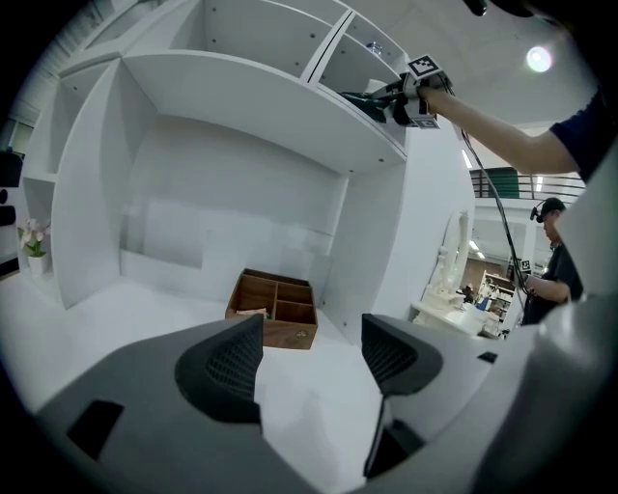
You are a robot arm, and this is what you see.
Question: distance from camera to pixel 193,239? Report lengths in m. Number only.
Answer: 0.369

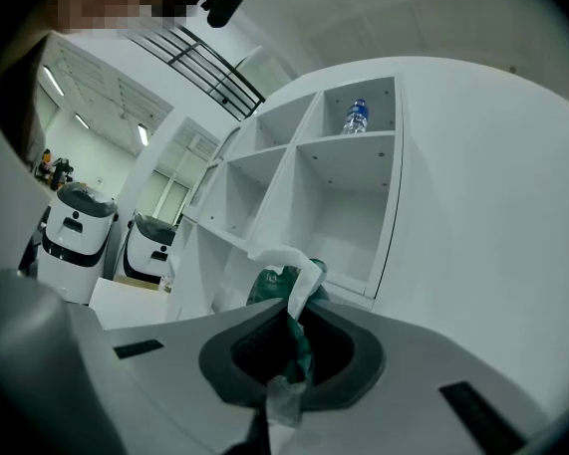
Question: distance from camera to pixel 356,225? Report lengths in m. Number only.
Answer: 0.453

